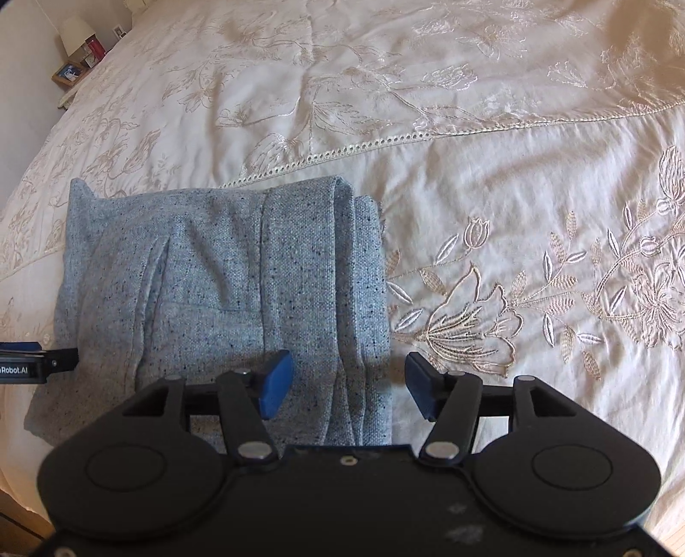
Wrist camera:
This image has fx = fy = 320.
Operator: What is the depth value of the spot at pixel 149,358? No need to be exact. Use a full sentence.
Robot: The camera depth at the spot at pixel 149,358 is 144 mm.
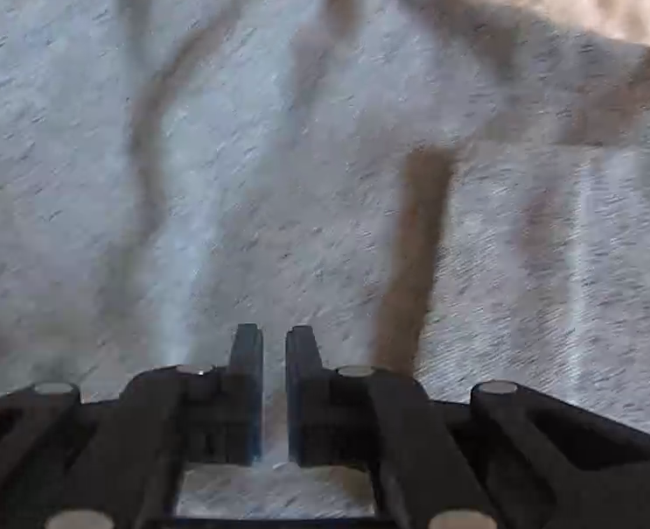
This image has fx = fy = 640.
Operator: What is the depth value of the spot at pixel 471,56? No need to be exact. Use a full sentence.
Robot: The camera depth at the spot at pixel 471,56 is 255 mm.
